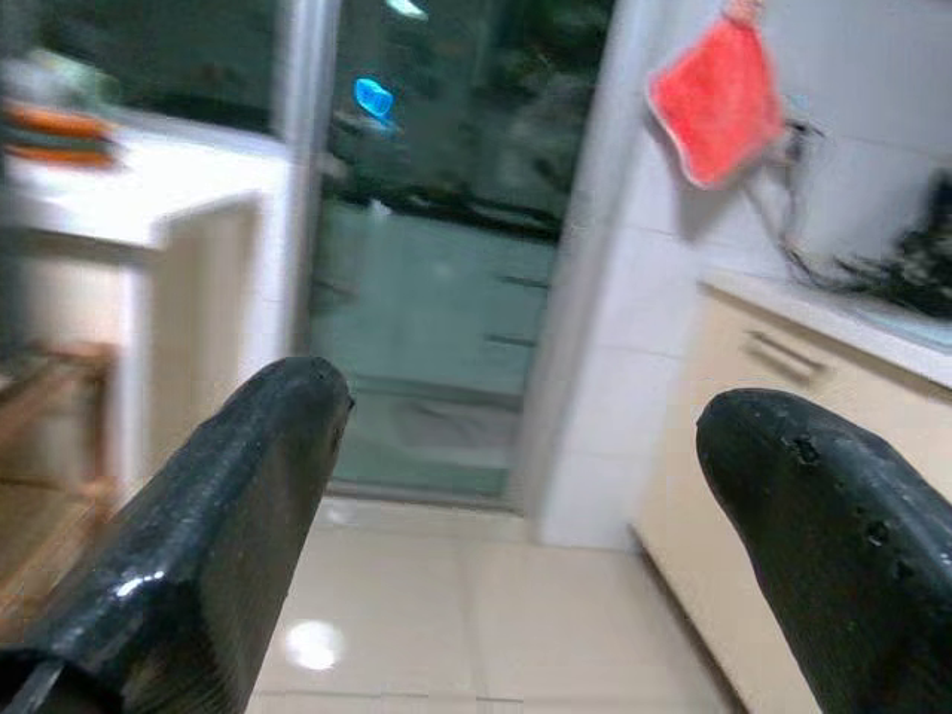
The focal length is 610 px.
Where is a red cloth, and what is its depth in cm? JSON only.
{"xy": [719, 97], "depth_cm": 111.4}
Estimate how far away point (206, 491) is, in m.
0.06
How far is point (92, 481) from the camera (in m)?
0.73
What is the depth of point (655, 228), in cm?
124.6
